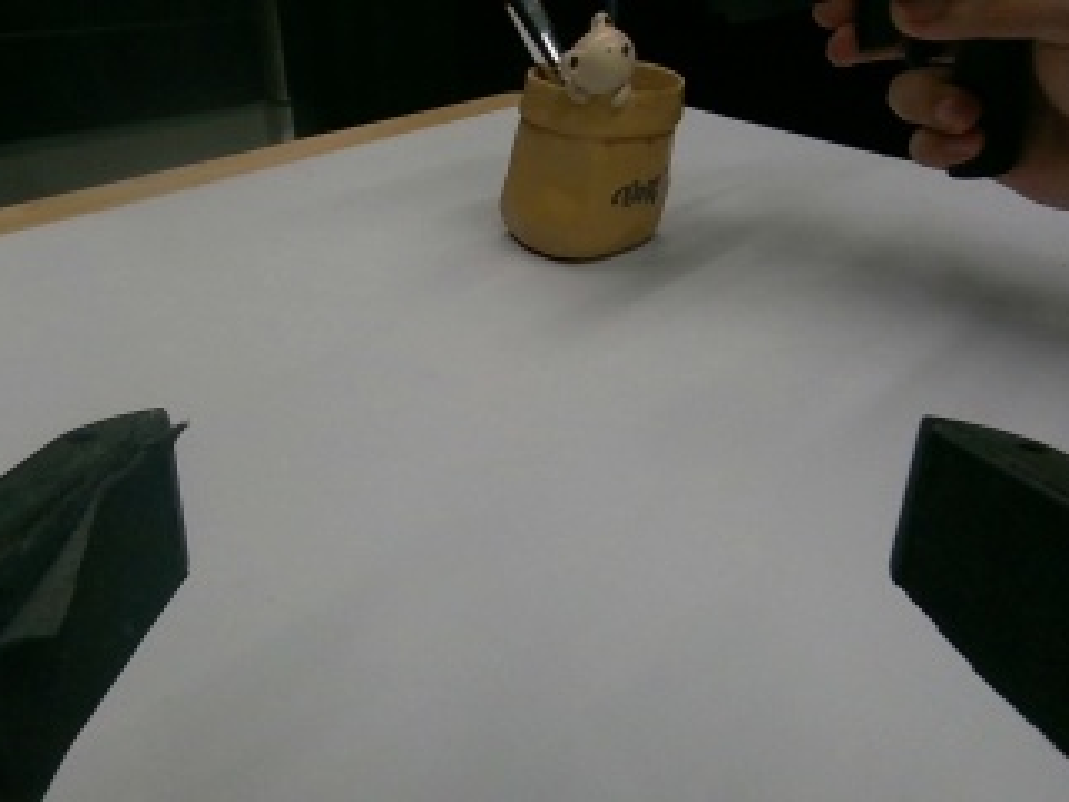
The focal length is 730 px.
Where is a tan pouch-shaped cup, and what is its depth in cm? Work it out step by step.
Pixel: (589, 162)
Endpoints: (570, 260), (603, 100)
Size in pixels = √((603 − 570)² + (260 − 100)²) = 163 px
Real size ≈ 7.3 cm
Depth = focal length × real size / size in pixels = 730 × 7.3 / 163 = 32.7 cm
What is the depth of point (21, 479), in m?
0.069
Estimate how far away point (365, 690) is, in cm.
17.1
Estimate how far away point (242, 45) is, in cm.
163.2
